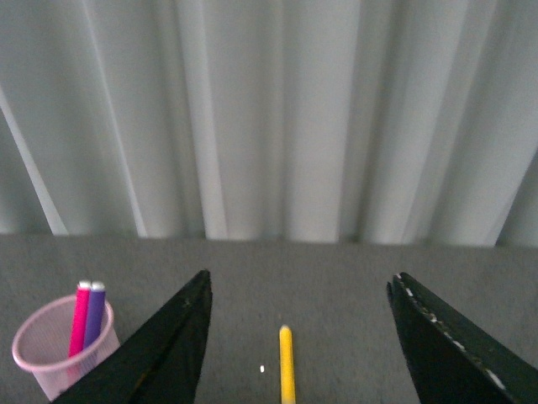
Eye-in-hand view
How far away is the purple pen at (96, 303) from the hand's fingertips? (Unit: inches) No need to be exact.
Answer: 13 in
